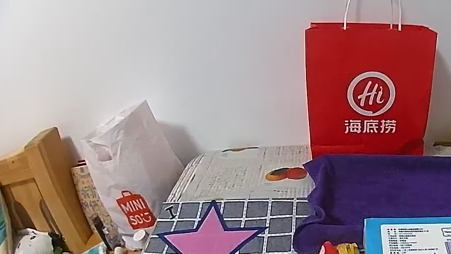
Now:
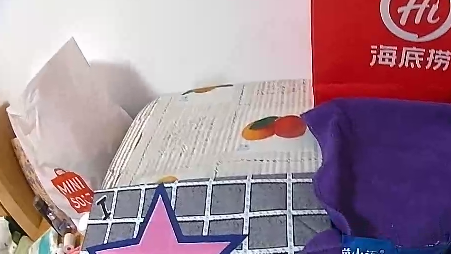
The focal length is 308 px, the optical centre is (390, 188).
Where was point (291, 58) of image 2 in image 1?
[298, 131]
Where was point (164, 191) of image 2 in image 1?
[216, 204]
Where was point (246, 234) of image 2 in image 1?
[267, 226]
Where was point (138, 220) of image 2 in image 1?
[196, 219]
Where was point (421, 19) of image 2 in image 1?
[372, 102]
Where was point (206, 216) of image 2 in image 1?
[243, 218]
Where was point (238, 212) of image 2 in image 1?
[263, 216]
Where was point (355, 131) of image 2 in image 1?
[336, 173]
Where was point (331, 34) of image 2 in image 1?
[320, 114]
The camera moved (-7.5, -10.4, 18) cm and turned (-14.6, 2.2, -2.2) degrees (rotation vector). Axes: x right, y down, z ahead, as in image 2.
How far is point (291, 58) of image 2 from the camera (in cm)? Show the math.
Same point in image 1: (298, 131)
Lens distortion: too large to triangulate
Depth by eye ~ 41.3 cm
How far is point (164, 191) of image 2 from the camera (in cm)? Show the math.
Same point in image 1: (216, 204)
Lens distortion: too large to triangulate
Depth by eye ~ 26.1 cm
